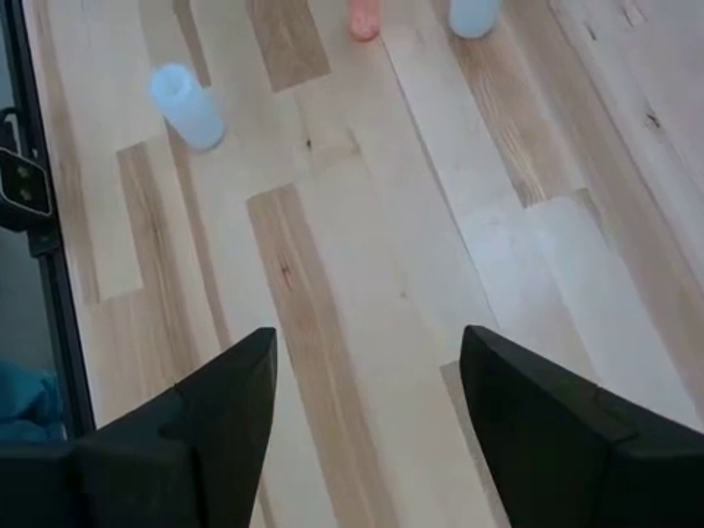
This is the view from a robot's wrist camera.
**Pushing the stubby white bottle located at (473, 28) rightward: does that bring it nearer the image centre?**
no

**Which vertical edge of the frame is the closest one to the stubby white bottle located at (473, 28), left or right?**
right

